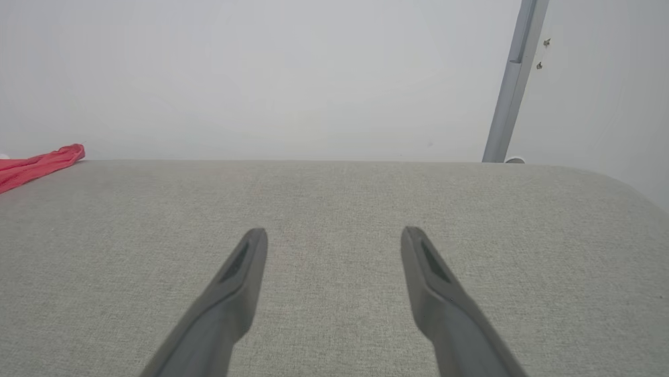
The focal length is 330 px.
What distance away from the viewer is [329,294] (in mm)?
259

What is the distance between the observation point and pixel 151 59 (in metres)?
0.550

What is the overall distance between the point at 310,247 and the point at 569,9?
0.589 meters

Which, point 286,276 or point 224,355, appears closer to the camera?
point 224,355

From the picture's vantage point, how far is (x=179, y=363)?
6.2 cm

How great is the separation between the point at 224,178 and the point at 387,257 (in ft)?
0.749

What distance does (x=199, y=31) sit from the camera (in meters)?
0.524

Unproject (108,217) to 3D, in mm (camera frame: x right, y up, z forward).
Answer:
(-242, -31, 348)

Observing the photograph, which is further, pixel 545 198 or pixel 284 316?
pixel 545 198

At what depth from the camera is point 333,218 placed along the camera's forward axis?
0.336 m

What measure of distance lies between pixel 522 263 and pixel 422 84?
366 millimetres

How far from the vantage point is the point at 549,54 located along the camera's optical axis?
580 millimetres

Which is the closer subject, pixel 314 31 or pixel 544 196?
pixel 544 196

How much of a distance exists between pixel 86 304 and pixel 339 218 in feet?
0.737

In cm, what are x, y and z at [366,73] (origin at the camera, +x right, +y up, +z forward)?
(5.4, 19.3, 55.6)

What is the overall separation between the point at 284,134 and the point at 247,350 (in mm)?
448

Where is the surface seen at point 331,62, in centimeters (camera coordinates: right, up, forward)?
(-0.4, 20.8, 54.7)

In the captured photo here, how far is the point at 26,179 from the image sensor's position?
1.413 feet

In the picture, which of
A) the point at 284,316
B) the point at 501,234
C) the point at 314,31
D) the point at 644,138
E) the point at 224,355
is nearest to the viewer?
the point at 224,355

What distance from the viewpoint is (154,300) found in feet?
0.840

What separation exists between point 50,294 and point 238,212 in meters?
0.168

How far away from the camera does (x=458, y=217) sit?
0.339 m

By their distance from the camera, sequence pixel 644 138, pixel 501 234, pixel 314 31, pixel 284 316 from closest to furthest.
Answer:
pixel 284 316 → pixel 501 234 → pixel 314 31 → pixel 644 138
